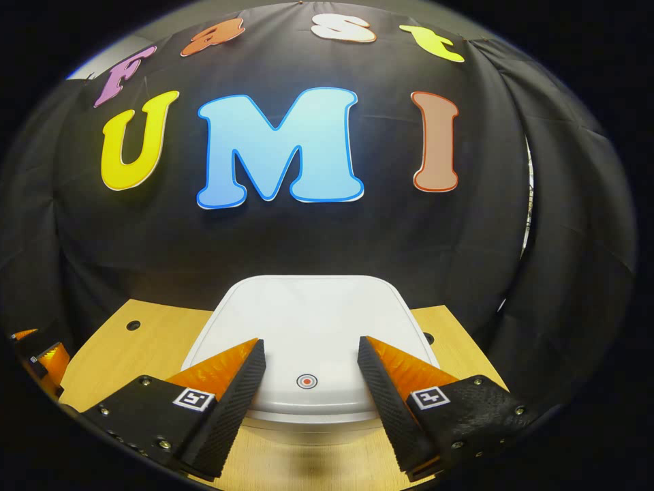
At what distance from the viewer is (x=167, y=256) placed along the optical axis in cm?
46.8

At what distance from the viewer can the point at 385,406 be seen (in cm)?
7.3

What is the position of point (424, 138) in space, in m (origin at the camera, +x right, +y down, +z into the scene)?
(0.228, -0.278, 0.415)

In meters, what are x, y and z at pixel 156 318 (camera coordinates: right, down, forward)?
(-0.512, 0.249, 0.478)

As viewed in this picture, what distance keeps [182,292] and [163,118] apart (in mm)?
543

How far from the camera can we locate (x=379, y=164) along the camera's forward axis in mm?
426

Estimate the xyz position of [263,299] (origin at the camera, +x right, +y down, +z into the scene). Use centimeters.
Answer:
(-7.1, 6.9, 23.1)

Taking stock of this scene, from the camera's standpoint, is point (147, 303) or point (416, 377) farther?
point (147, 303)

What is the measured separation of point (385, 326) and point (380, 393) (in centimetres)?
10.8

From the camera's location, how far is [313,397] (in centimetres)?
10.8

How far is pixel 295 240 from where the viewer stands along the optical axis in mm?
472

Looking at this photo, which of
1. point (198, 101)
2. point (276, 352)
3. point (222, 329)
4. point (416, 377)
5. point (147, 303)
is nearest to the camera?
point (416, 377)

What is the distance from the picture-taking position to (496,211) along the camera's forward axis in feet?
1.613

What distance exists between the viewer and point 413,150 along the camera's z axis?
0.423m

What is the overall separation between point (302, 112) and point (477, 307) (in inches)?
31.99

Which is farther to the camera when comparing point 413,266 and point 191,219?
point 413,266

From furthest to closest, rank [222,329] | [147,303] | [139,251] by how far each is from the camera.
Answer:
[147,303] → [139,251] → [222,329]

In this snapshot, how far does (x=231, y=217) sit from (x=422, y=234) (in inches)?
17.99

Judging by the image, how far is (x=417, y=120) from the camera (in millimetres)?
395

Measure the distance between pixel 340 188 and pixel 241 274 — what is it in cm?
32.3

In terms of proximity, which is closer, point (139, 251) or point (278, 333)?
point (278, 333)

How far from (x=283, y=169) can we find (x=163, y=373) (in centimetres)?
56.4

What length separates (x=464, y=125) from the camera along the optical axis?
0.417 metres
